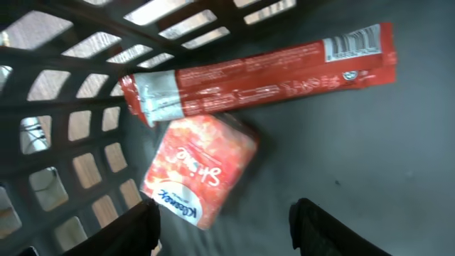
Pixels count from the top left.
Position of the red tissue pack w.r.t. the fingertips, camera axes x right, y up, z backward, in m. (-0.015, 0.010, -0.048)
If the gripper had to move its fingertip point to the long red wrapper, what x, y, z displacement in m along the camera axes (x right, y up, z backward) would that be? (0.020, 0.067, -0.032)
